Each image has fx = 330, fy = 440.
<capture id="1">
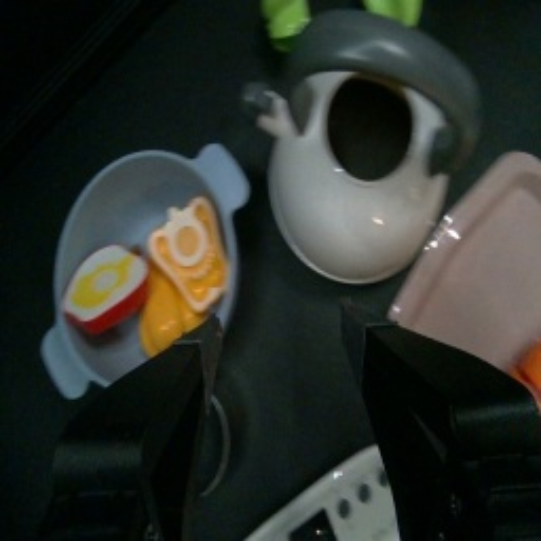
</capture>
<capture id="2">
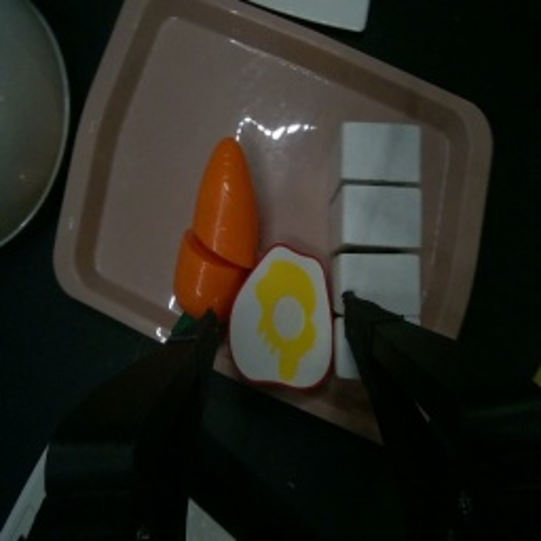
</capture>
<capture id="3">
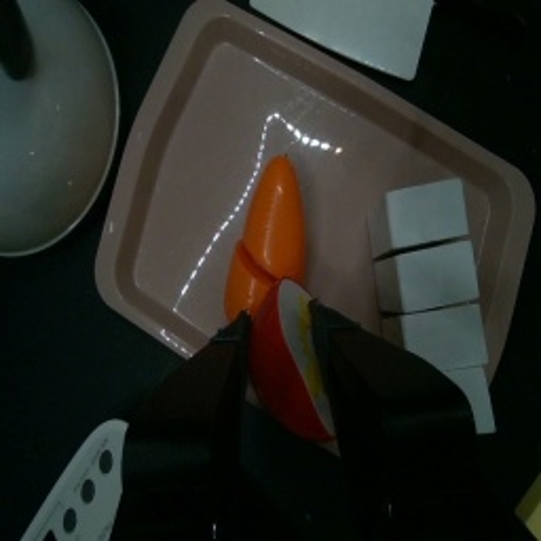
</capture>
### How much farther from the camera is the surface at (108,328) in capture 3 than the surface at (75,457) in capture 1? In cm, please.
11.9

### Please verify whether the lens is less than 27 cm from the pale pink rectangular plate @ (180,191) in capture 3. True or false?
true

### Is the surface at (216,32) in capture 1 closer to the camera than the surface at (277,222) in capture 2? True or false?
false

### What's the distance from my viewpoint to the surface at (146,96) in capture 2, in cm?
17.9

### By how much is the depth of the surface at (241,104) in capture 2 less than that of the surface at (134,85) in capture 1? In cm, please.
9.8

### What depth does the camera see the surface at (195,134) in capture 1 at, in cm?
26.2

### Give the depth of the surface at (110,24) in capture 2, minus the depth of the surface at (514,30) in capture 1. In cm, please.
-6.3

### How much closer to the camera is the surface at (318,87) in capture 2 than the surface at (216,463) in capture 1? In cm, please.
5.6

